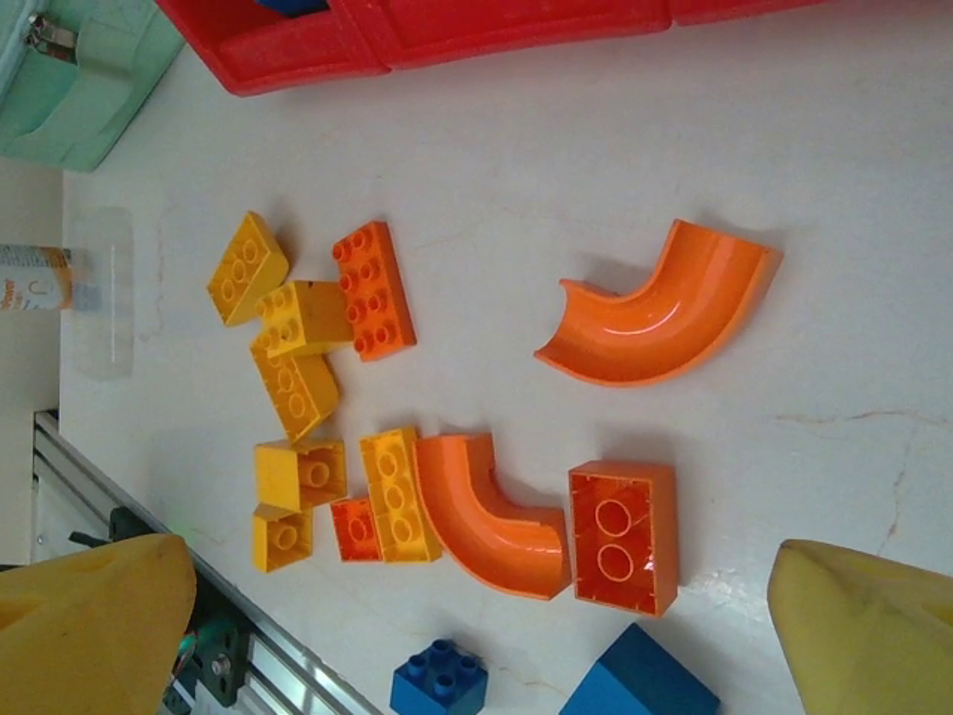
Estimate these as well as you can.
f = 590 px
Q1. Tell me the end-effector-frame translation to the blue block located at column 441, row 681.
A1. Left: 1.7 centimetres / down: 17.0 centimetres / forward: 9.6 centimetres

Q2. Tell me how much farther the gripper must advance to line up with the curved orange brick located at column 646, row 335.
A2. 11.6 centimetres

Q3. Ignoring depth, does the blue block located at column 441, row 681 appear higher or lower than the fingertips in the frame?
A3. Lower

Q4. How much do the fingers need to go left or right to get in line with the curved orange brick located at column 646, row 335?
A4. Right: 5.8 centimetres

